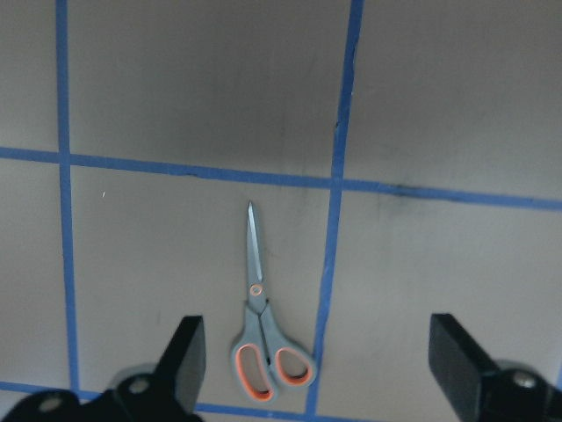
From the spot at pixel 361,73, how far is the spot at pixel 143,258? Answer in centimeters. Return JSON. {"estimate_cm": 25.0}
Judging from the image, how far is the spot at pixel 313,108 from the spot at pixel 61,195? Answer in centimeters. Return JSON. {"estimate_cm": 23.4}
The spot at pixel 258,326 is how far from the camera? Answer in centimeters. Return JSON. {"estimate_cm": 37.3}
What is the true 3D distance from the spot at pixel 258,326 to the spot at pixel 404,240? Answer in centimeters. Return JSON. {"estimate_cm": 15.3}
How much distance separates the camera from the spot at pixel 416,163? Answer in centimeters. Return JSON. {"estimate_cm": 34.7}
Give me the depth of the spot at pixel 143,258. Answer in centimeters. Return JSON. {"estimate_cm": 36.9}
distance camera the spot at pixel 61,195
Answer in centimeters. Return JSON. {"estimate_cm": 36.0}
